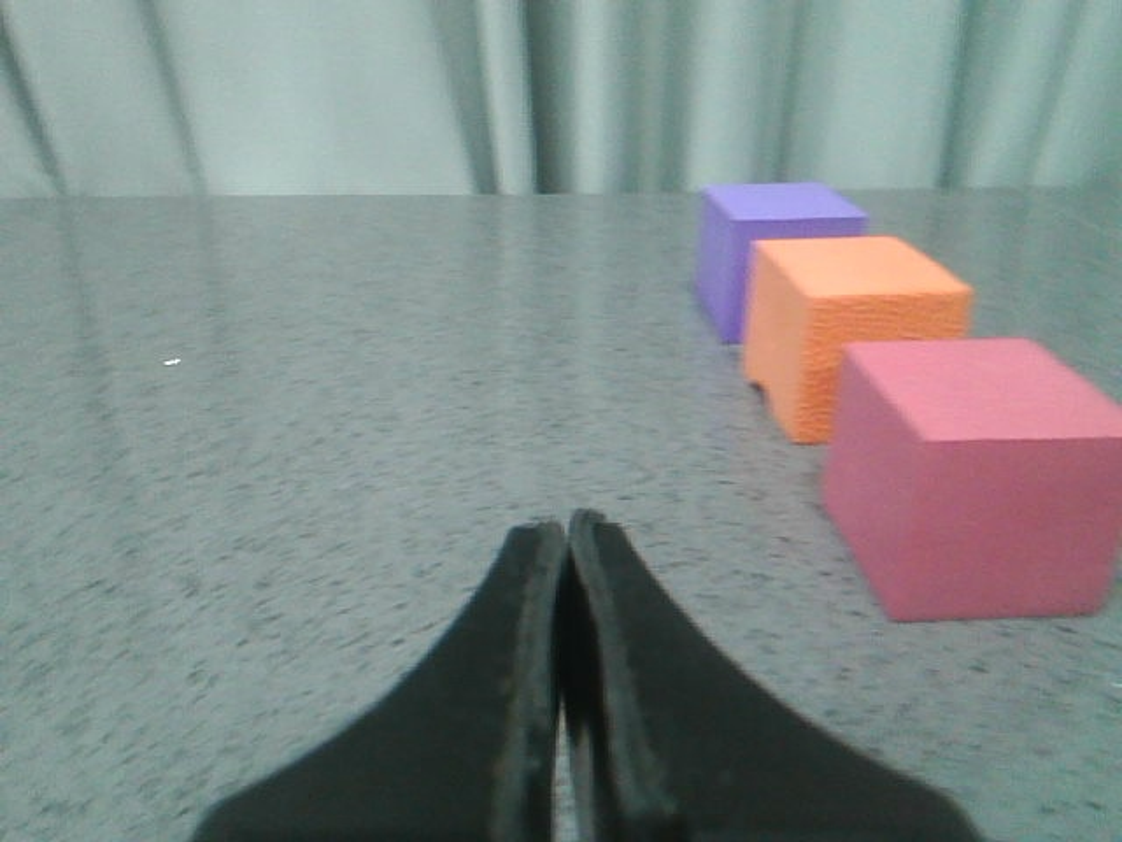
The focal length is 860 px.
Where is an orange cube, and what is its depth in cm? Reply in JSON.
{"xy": [828, 293], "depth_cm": 30.0}
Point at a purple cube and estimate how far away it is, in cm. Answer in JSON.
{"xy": [742, 214], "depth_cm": 38.4}
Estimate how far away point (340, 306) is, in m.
0.444
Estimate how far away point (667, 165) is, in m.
0.663
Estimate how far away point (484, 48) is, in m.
0.599
